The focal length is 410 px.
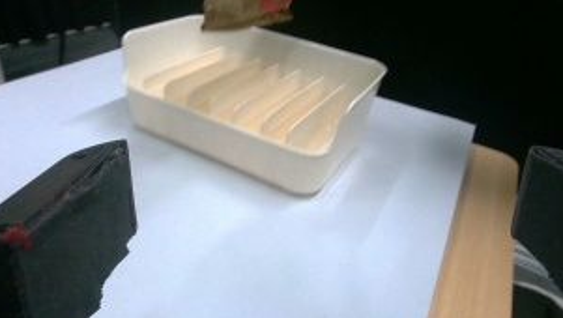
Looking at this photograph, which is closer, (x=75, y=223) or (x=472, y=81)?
(x=75, y=223)

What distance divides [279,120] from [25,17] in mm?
2512

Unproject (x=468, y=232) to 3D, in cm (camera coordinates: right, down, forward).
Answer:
(17.3, 6.8, 37.3)

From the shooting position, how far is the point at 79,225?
2.71 inches

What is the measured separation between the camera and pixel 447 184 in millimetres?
403

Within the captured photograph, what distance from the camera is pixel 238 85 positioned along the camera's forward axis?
1.241ft

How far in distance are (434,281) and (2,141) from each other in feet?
1.290

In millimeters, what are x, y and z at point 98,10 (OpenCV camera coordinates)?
(-1192, -969, 2616)

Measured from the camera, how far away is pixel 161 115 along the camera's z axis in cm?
38.4

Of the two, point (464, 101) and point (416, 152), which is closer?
point (416, 152)

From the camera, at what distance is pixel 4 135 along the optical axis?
15.15 inches

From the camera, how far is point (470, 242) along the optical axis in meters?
0.364

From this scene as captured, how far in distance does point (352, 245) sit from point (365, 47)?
2.284ft

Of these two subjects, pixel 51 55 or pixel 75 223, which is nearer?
pixel 75 223

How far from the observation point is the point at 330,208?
1.150 feet

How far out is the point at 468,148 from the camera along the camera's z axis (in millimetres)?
472

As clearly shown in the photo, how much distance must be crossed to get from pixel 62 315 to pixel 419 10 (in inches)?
33.55

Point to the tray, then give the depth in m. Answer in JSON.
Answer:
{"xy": [302, 169], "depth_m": 0.335}
